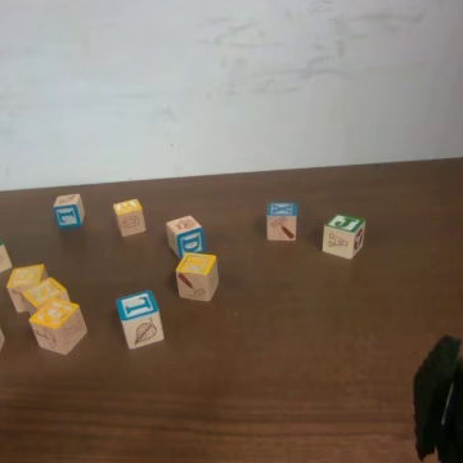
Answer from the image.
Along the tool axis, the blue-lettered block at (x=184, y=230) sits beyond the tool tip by 32.4 cm.
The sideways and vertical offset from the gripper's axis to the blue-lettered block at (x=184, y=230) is 0.4 cm right and 11.0 cm down.
